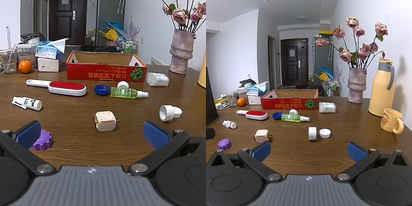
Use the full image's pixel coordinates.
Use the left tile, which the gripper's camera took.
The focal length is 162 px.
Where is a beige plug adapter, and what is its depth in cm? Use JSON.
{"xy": [105, 121], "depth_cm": 36.3}
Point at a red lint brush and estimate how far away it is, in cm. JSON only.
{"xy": [61, 87], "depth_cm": 52.6}
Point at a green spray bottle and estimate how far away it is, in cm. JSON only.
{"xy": [128, 93], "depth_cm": 51.7}
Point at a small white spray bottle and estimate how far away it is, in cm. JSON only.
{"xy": [28, 103], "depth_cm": 43.0}
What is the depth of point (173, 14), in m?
0.60
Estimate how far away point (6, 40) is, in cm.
267.5
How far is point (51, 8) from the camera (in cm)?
447.0
